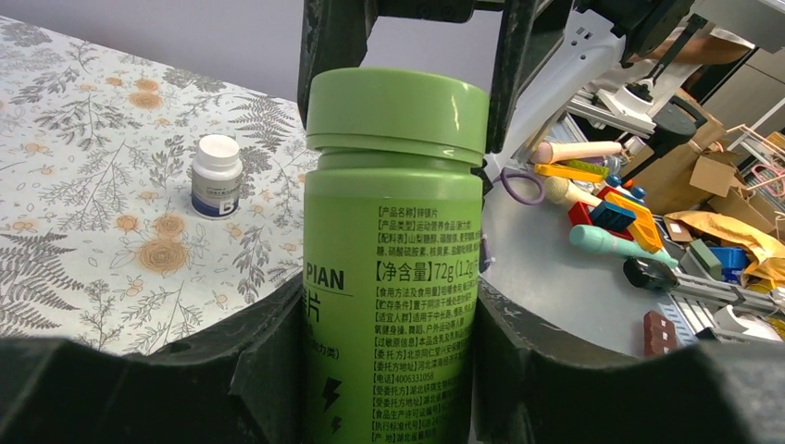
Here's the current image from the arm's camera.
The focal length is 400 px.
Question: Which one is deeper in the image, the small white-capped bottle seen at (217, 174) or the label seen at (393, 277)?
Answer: Farther: the small white-capped bottle

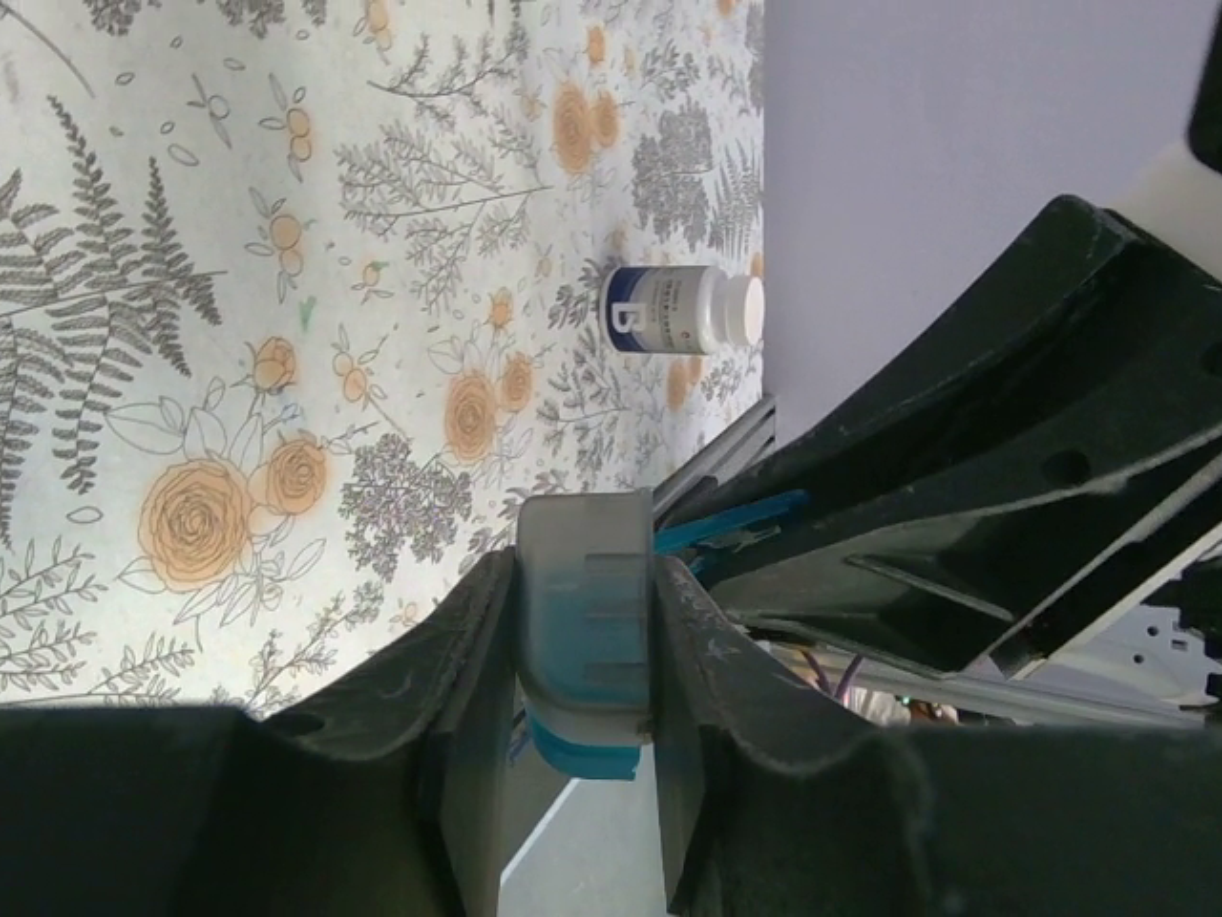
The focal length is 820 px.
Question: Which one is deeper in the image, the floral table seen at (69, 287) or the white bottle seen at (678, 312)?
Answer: Farther: the white bottle

